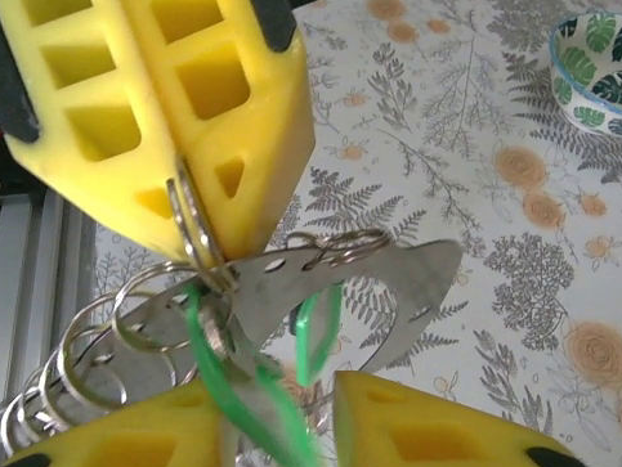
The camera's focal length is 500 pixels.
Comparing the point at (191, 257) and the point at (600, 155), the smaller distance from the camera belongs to the point at (191, 257).
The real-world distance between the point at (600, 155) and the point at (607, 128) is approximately 3.1 cm.
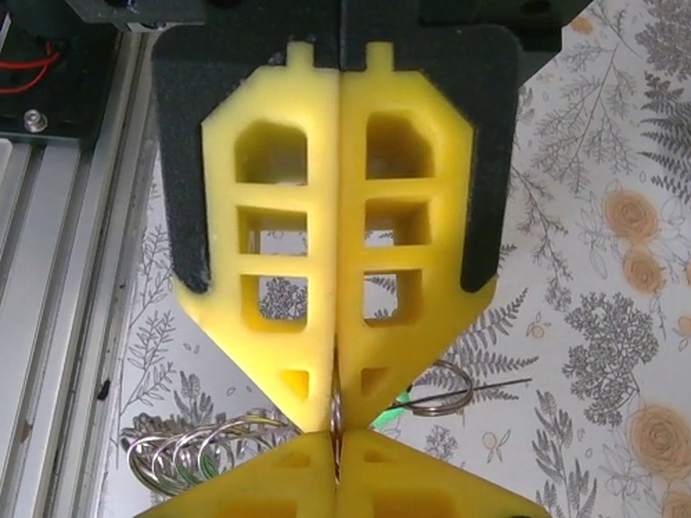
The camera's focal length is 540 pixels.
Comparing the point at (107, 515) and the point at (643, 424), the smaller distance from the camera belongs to the point at (107, 515).
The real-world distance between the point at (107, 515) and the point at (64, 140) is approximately 21.6 cm.
